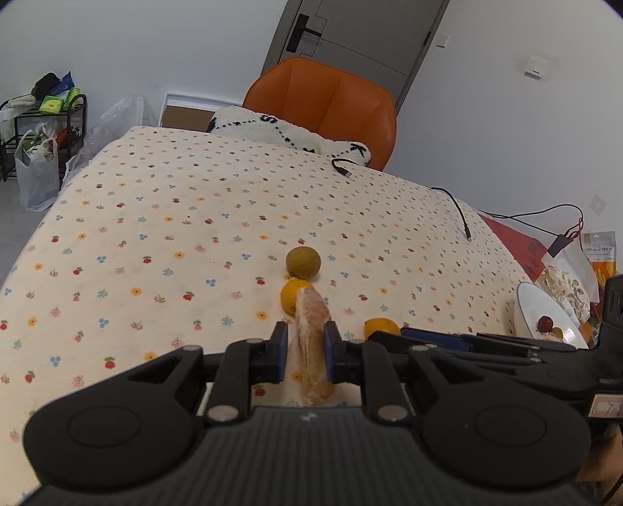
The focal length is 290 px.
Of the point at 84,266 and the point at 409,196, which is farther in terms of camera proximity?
the point at 409,196

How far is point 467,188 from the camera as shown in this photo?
1144 mm

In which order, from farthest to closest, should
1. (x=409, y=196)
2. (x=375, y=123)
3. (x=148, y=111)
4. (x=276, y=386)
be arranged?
(x=148, y=111), (x=375, y=123), (x=409, y=196), (x=276, y=386)

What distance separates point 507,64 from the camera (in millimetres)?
843

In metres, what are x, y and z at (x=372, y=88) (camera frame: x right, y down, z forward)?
(0.205, -0.551, 0.798)

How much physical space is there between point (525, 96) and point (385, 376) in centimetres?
134.6

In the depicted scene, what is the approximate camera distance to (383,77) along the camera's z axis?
1.465 metres

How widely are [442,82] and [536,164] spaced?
77.8 cm

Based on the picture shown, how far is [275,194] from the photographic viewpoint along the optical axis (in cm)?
32.9

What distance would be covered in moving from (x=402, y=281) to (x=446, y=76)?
5.070 ft

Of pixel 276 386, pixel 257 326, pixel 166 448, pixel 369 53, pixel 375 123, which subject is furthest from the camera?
pixel 369 53

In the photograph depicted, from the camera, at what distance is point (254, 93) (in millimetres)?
759

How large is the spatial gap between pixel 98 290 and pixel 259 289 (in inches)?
4.70

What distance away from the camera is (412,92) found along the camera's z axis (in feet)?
4.918

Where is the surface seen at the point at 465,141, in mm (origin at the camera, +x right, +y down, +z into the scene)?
(743, -563, 1146)

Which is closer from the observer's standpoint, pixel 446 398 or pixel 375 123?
pixel 446 398

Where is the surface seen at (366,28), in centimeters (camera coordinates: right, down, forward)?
(32.6, -131.3, 122.4)

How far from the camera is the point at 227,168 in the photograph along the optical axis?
34.1 centimetres

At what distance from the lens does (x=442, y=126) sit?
4.204 ft

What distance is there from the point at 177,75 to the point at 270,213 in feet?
4.860

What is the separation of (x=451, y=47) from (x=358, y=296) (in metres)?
1.724

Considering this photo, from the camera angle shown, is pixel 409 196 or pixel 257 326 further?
pixel 409 196

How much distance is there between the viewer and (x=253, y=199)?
1.001ft
